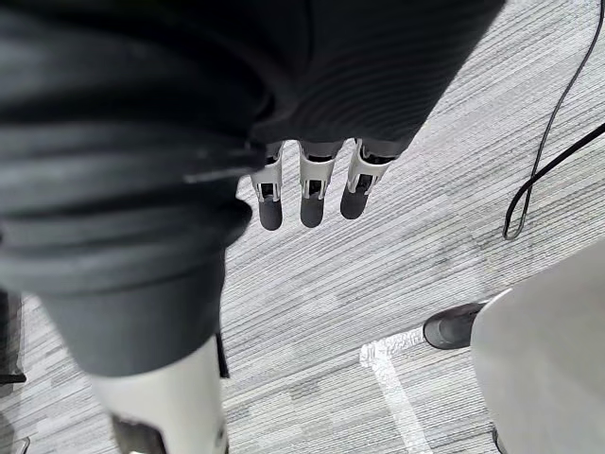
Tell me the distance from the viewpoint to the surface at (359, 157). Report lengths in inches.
5.0

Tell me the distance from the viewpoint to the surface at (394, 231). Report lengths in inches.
22.0

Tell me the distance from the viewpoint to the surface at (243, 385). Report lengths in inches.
25.8

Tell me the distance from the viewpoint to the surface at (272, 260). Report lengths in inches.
25.8

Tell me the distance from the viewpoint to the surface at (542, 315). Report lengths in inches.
6.0

